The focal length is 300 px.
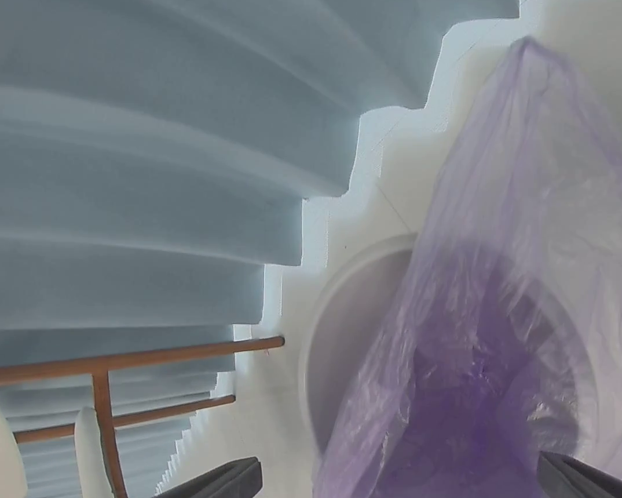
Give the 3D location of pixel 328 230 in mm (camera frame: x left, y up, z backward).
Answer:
(-35, 38, -629)

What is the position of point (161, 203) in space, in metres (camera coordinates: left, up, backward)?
(0.232, 0.076, -0.474)

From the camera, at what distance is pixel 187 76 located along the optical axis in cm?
36.1

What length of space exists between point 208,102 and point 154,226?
7.66 inches

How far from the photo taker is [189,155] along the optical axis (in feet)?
1.625

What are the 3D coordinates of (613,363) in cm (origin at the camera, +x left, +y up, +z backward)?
(-33.4, -11.3, -20.6)

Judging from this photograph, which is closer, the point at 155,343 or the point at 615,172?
the point at 615,172

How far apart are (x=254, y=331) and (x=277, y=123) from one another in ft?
1.709

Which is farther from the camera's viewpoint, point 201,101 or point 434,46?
point 434,46

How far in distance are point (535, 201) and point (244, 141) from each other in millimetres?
389

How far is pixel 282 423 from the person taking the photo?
66.3 cm

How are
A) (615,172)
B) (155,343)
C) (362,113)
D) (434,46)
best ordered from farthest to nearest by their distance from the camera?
(155,343), (362,113), (434,46), (615,172)

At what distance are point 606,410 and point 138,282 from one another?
77.3cm

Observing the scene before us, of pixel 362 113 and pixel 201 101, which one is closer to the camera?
pixel 201 101

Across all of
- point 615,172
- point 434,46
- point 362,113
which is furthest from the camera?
point 362,113

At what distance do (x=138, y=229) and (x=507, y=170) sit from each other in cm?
52.9

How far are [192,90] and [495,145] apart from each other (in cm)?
40.4

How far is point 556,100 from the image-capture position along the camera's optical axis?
31.9cm

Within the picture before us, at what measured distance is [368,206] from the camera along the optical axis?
55.5 centimetres

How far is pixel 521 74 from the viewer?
36.7cm

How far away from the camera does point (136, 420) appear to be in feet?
2.248

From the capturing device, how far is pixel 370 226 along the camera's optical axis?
541mm

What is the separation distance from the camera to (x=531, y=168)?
1.084 feet
